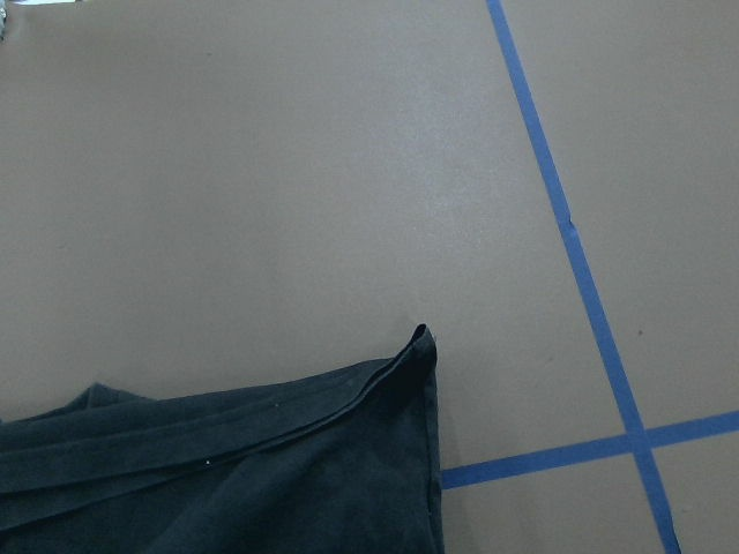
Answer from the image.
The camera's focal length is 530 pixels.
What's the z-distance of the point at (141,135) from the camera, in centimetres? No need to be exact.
It's 38 centimetres away.
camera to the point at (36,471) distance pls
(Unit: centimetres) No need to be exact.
30 centimetres.
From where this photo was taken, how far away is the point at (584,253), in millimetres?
The camera is 327 millimetres from the point at (584,253).
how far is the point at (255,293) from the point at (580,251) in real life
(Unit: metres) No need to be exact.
Just about 0.20 metres.
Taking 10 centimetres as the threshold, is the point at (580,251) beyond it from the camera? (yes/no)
Yes
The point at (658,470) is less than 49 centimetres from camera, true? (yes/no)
Yes
